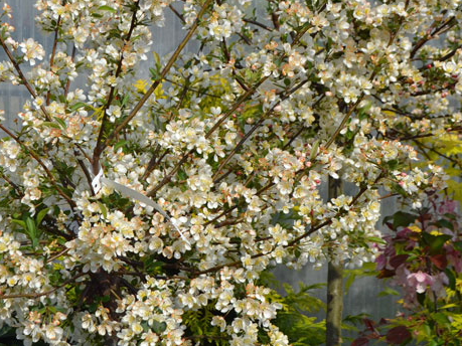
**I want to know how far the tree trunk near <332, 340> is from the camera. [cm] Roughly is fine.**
Roughly 229 cm.

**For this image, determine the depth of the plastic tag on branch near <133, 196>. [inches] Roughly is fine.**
Roughly 71 in.

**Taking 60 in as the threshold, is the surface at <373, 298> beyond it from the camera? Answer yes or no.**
Yes.

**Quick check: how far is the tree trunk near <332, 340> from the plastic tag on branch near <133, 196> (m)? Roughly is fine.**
Roughly 0.66 m.

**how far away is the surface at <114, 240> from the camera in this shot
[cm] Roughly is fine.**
Roughly 176 cm.

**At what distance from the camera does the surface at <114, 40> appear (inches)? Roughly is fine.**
Roughly 74 in.

